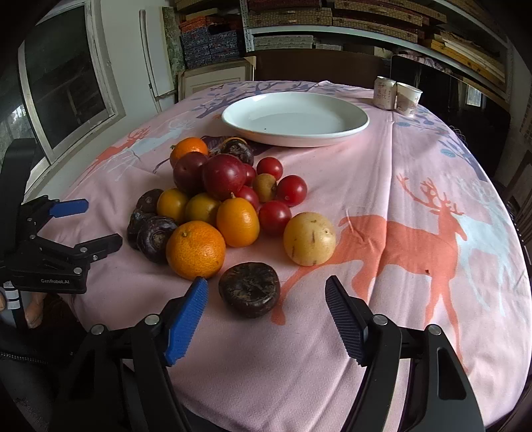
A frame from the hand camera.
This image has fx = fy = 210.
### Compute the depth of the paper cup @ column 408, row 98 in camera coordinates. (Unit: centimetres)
34.8 cm.

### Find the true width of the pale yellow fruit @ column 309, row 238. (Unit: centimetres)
4.0 cm.

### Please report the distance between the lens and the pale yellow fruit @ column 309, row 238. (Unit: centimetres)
14.1 cm.

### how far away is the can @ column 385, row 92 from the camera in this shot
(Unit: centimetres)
38.2 cm.

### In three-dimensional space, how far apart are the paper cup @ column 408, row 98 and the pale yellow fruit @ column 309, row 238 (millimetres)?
511 mm.

